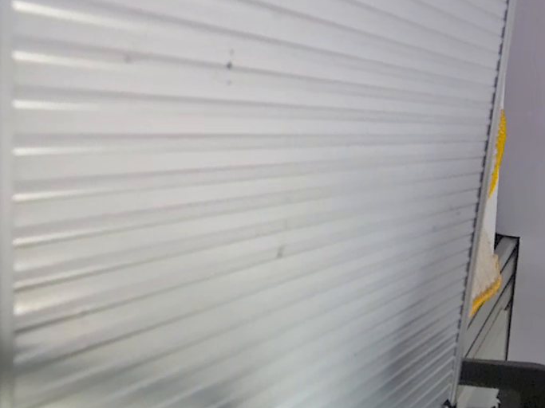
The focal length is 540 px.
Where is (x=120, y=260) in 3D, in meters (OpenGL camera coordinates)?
(-0.024, -0.008, -0.081)

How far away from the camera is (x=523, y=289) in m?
0.654

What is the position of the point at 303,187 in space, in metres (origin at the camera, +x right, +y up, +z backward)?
(0.005, 0.003, -0.117)

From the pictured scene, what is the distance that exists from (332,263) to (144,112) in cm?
7.1

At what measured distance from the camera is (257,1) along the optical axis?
0.092m

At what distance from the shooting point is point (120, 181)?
76mm

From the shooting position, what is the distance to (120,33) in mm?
70

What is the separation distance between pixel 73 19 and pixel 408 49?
10.7 centimetres

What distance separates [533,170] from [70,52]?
58.5 centimetres

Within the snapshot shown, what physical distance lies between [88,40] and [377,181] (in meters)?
0.097

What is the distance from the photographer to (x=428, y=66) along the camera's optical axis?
0.170 meters

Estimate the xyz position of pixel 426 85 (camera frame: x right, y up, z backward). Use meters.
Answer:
(0.040, 0.031, -0.172)

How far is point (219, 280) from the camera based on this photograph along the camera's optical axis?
98mm

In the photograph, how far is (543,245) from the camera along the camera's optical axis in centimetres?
62.4

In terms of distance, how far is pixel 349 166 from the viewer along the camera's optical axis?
0.440 feet

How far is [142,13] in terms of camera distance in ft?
0.237

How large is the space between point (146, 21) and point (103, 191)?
23mm
